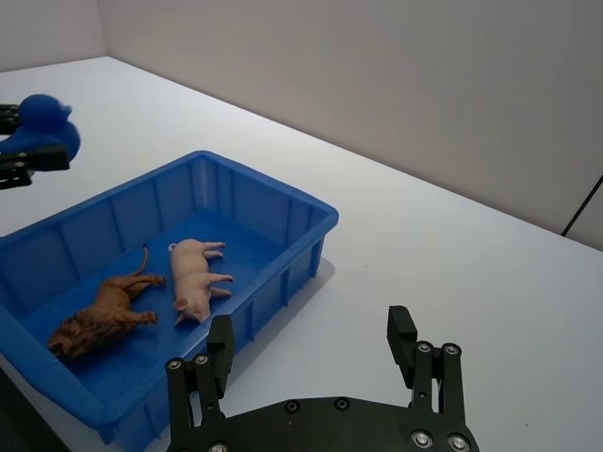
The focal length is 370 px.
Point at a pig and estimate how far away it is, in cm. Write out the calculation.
Location: (193, 276)
Endpoints: (172, 282), (232, 277)
Apparent size = sqrt((232 - 172)^2 + (282 - 277)^2) = 60 px
Real size: about 5.2 cm
Distance = focal length * real size / apparent size = 370 * 5.2 / 60 = 32.1 cm
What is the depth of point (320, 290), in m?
0.360
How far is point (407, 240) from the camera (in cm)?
43.6
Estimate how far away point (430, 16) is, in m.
0.455
